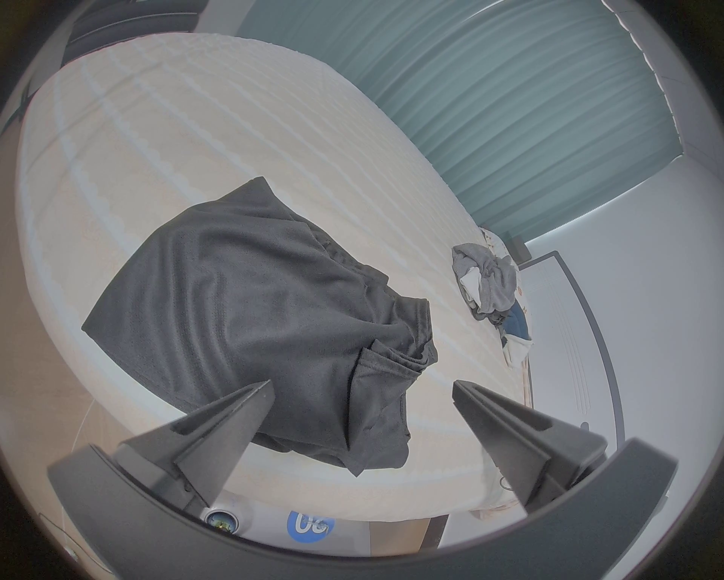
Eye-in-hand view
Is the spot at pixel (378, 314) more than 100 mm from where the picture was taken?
Yes.
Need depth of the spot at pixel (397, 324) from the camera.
228 mm.
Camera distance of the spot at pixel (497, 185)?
1226 mm.
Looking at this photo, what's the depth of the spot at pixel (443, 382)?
291 mm.
